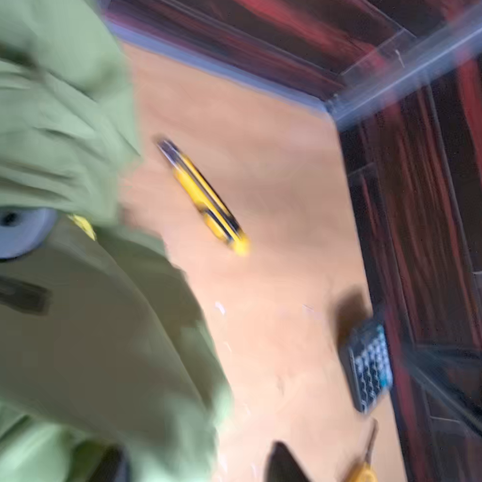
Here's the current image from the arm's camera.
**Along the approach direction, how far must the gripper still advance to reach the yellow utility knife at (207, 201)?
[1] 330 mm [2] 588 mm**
[1]

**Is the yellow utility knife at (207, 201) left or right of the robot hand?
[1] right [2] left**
[1]

